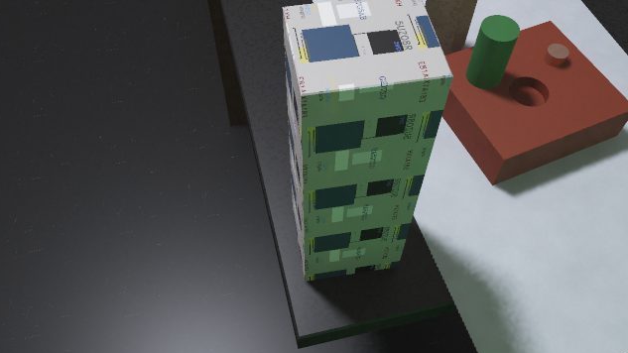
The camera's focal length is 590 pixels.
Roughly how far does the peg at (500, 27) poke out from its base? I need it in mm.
64 millimeters
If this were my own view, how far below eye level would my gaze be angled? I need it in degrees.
56°
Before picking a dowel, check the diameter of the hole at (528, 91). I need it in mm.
40 millimeters
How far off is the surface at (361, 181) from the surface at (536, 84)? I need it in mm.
298 millimeters
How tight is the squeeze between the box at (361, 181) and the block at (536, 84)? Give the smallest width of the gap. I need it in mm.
108 millimeters
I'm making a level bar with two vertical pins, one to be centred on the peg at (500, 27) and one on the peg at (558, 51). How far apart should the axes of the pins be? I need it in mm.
81 millimeters
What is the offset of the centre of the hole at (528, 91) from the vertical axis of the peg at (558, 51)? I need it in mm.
56 millimeters
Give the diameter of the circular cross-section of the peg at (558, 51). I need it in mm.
22 millimeters
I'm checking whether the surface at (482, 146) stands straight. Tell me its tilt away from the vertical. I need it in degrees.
0°
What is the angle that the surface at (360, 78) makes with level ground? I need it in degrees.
0°
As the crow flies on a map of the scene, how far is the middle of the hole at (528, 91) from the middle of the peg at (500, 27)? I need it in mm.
47 millimeters
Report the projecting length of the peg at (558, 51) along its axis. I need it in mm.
12 millimeters
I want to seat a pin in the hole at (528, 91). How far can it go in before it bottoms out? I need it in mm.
13 millimeters
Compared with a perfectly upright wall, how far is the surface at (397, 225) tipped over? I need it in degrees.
0°
